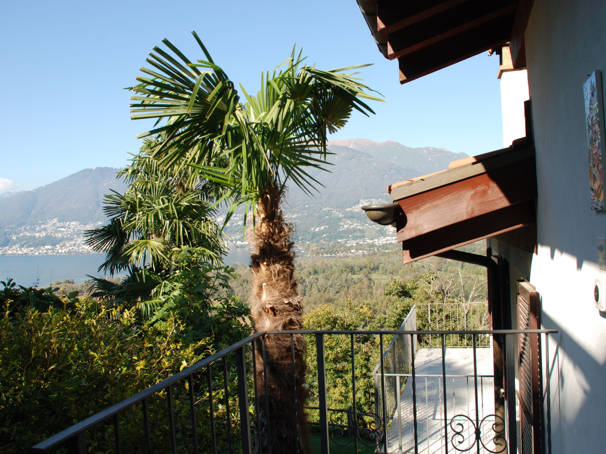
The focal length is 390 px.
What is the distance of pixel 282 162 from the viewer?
418 cm

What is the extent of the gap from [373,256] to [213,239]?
47127 millimetres

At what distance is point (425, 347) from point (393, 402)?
2.96 m

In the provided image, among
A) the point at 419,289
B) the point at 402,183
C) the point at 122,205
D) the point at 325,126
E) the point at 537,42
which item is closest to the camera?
the point at 537,42

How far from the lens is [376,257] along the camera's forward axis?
53531mm

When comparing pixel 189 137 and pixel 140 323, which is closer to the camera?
pixel 189 137

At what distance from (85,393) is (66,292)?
8.61 feet

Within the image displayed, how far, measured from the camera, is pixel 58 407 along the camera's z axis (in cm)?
298

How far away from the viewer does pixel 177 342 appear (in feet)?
17.2

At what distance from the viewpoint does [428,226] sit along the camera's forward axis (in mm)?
2920

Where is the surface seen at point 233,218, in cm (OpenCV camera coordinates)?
(-100, -13, 571)

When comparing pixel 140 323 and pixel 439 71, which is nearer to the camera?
pixel 439 71

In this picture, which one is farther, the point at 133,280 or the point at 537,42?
the point at 133,280

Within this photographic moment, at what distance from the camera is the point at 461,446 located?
5758mm

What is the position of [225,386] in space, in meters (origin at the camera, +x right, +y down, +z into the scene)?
(-0.39, 0.81, 1.99)

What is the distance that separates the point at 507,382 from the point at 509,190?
1.23 meters

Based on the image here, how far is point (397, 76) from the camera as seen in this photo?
342cm

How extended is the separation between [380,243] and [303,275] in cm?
2772

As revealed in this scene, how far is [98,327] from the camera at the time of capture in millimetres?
3645

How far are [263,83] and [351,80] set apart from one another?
2.88ft

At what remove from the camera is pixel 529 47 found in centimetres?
274

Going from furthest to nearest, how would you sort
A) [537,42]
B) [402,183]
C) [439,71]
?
1. [439,71]
2. [402,183]
3. [537,42]

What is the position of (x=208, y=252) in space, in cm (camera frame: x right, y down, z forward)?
(-208, 56, 866)
